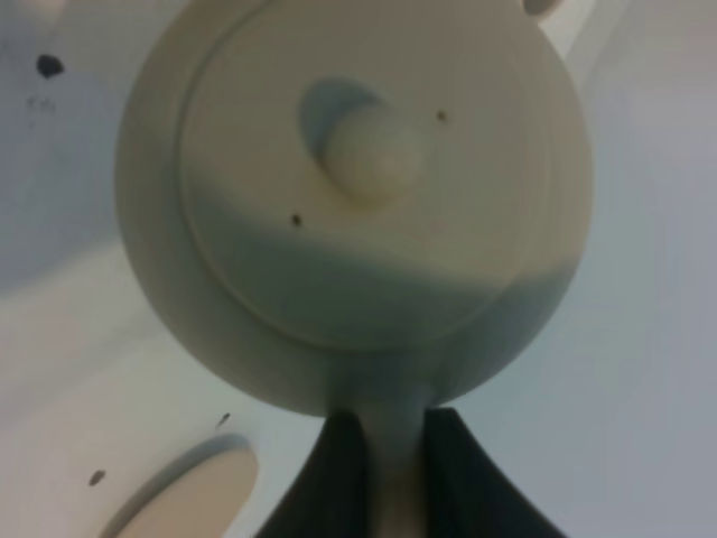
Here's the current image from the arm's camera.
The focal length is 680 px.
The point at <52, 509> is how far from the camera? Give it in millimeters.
The point at <52, 509> lies at roughly 265 mm from the camera.

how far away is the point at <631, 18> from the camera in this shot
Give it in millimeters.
The z-distance from the camera to the point at <631, 18> is 440 mm.

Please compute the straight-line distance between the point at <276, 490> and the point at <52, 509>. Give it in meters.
Taking depth into account, the point at <276, 490> and the point at <52, 509> are 0.196 m apart.

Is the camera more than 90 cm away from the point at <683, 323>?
Nope

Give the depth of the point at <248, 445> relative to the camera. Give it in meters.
Measured from the camera, the point at <248, 445> is 0.372 m away.

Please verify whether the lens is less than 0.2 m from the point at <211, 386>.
Nope

